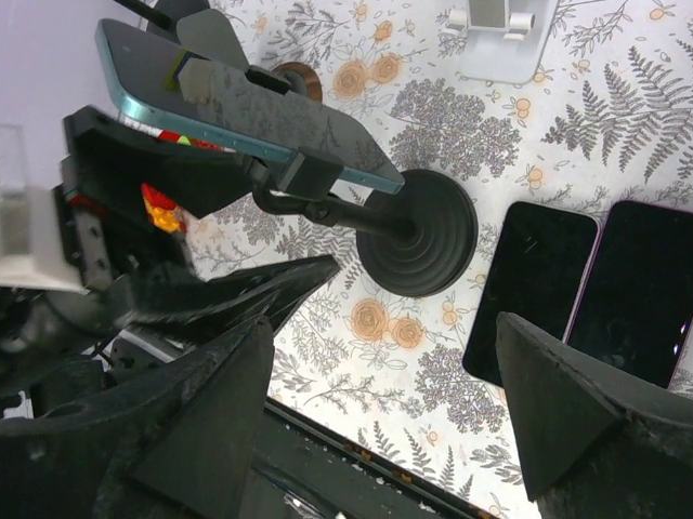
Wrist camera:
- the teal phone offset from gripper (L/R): left: 5.4 centimeters
